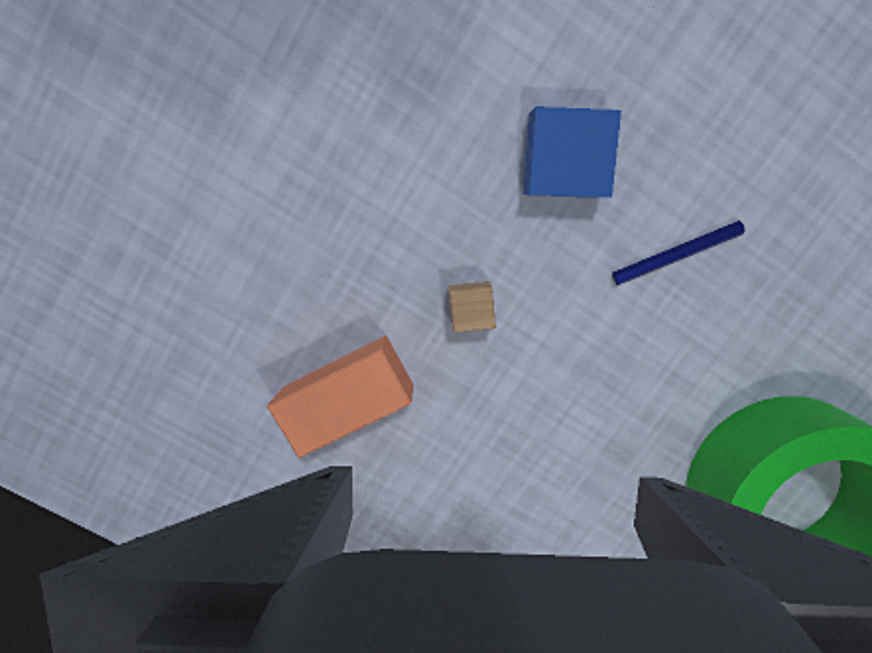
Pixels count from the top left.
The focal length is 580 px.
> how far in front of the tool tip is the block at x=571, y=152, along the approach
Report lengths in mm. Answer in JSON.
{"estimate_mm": 180}
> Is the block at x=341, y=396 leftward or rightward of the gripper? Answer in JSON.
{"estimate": "left"}
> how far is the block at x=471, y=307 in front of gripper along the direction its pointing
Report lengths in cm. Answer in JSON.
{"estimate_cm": 17.9}
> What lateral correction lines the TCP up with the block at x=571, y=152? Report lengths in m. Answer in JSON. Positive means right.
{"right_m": 0.046}
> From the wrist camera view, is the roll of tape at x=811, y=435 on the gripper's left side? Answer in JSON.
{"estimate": false}
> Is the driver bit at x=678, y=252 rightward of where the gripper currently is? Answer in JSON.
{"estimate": true}
